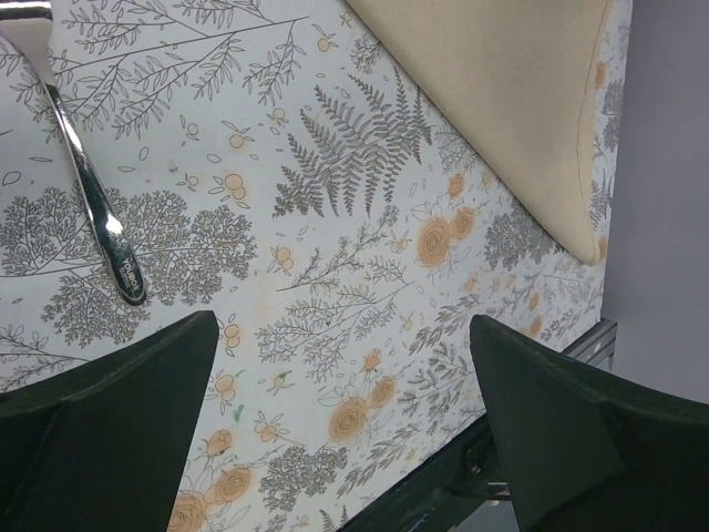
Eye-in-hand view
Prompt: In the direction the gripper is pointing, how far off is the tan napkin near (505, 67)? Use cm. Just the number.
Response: 31.5

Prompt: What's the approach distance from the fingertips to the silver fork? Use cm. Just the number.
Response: 12.2

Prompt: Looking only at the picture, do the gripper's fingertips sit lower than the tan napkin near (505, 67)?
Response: yes

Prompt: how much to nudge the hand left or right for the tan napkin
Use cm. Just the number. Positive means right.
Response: 14.6

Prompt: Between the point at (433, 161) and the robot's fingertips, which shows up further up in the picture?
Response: the point at (433, 161)

